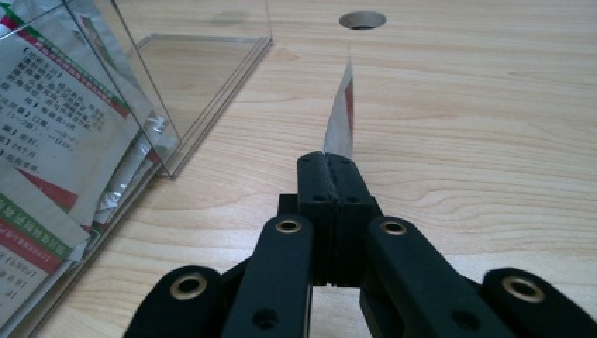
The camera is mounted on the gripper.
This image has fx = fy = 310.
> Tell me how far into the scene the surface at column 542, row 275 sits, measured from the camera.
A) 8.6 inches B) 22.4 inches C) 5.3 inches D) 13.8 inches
C
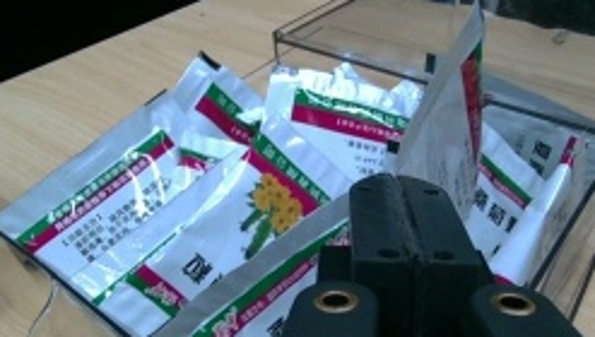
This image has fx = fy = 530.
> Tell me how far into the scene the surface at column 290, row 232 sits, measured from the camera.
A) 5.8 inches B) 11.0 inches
A
